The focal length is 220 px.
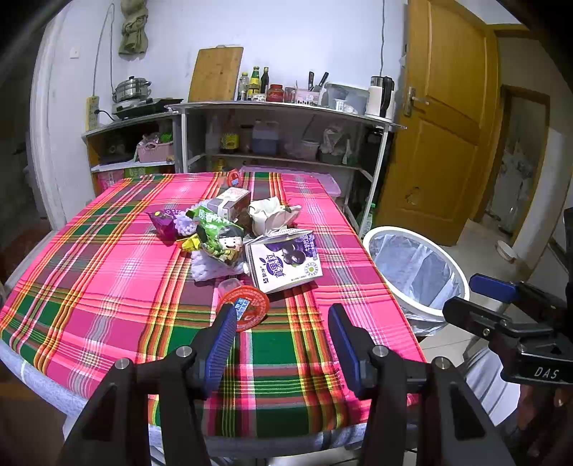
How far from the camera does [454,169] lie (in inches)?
41.47

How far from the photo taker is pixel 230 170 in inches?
52.51

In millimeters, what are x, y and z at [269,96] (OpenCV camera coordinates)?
(-89, -913, 1076)

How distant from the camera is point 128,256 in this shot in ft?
0.828

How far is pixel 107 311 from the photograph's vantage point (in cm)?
17.6

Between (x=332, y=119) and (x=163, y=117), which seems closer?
(x=163, y=117)

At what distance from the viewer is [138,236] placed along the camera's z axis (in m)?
0.293

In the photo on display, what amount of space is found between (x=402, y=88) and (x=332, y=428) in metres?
1.438

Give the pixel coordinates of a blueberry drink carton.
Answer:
(283, 263)

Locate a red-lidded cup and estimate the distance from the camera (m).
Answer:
(247,306), 0.183 m

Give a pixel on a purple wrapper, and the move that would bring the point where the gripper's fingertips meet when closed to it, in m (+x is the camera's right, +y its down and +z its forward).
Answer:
[163,222], offset (-0.163, -0.073, 0.133)

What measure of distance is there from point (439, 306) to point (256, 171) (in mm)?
1118

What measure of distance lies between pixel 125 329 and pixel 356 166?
140.4 cm

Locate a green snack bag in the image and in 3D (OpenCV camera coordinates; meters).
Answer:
(215, 233), at (-0.069, -0.017, 0.211)

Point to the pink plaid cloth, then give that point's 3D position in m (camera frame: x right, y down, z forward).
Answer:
(107, 279), at (-0.225, 0.037, 0.212)

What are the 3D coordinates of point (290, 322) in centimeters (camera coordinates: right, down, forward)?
(0.6, 6.9, 20.3)

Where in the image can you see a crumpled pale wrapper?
[272, 213]

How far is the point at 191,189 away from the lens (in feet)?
1.474

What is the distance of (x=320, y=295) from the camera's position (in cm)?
23.4

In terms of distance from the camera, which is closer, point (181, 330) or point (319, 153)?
point (181, 330)

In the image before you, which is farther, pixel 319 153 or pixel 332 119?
pixel 319 153

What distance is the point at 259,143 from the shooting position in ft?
3.963

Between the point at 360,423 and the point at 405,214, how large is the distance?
1.402m
